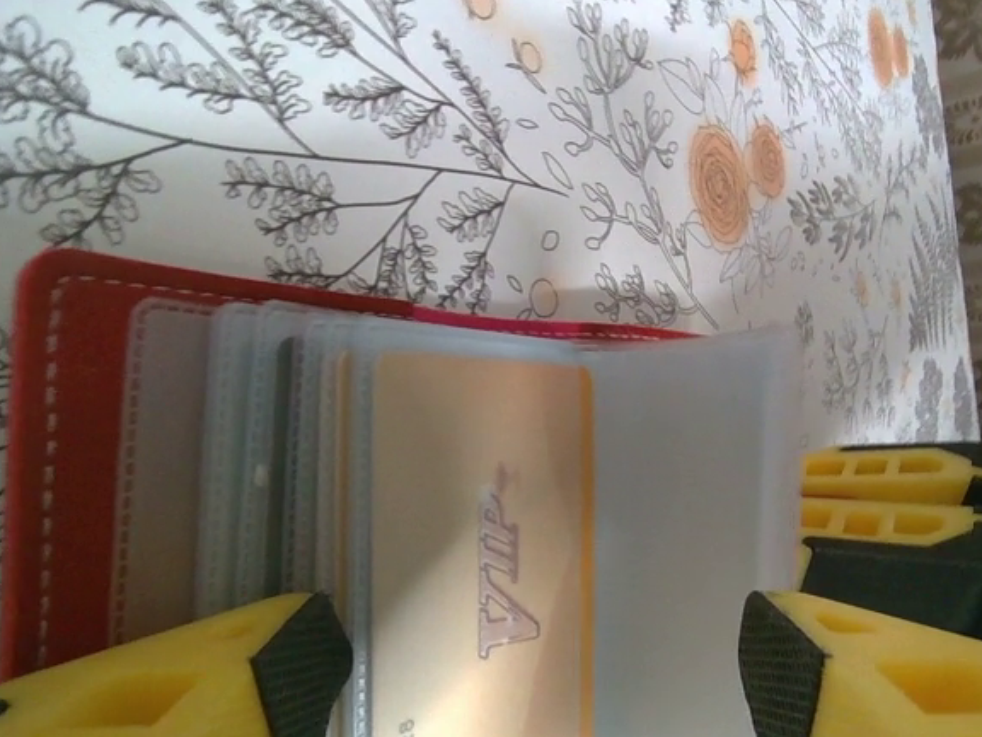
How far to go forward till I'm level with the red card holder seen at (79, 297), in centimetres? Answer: 1.1 cm
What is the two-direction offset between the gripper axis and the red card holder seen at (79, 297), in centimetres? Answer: left by 5.9 cm, then up by 4.4 cm
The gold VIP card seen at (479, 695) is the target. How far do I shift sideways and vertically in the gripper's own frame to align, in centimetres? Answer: left by 0.9 cm, then down by 2.2 cm
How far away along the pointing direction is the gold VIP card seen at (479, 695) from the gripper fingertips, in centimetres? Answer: 0.6 cm
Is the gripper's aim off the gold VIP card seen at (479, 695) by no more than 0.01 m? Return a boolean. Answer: false
